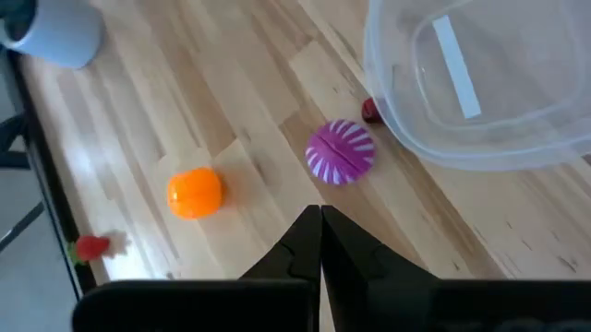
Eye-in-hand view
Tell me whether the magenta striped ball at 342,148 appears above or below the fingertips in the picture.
above

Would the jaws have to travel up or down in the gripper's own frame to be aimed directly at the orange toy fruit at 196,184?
down

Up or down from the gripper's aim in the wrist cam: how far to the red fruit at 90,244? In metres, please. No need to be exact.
0.16 meters down

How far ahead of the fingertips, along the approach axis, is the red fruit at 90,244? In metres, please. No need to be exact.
approx. 0.21 meters

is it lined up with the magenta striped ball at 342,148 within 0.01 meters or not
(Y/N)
N

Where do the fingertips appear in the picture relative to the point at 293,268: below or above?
above

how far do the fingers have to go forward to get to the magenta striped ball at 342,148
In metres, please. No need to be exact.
approx. 0.13 meters

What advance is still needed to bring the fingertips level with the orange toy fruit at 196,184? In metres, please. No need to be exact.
approx. 0.17 meters

